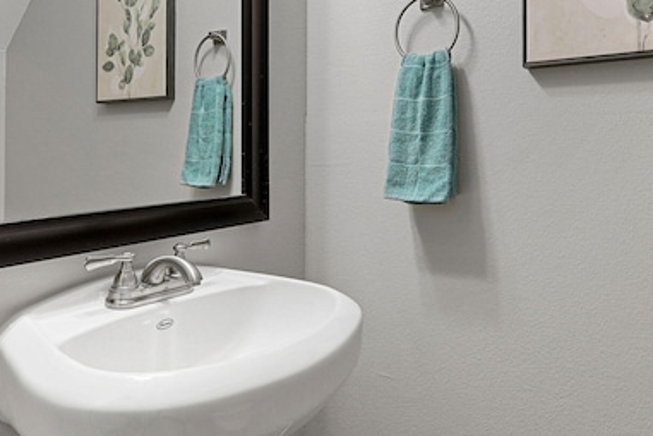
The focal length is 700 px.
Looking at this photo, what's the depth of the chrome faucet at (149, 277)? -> 1.147 m
